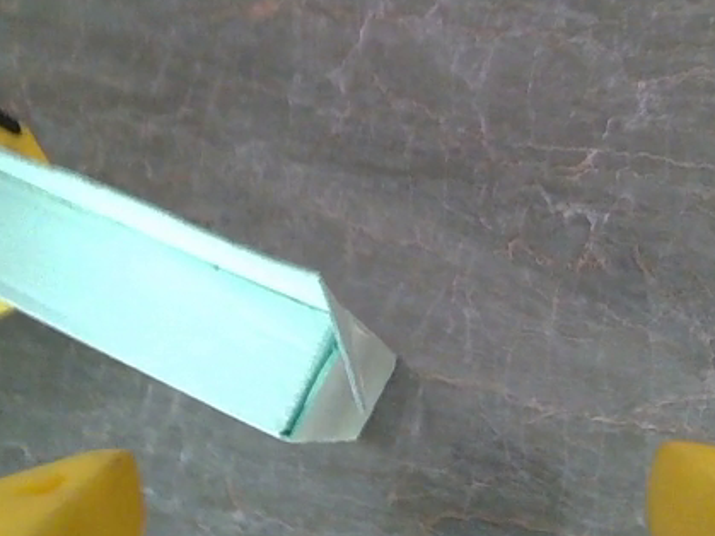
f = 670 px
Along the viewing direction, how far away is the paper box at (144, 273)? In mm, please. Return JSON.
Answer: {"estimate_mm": 219}
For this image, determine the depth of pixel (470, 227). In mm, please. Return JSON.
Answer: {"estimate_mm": 311}
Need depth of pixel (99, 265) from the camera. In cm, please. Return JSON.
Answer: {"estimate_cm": 22.3}
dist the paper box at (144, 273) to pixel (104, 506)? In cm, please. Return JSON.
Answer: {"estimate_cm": 13.8}
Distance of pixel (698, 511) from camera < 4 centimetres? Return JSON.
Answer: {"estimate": false}
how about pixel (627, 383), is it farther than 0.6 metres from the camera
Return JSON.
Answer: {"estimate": false}
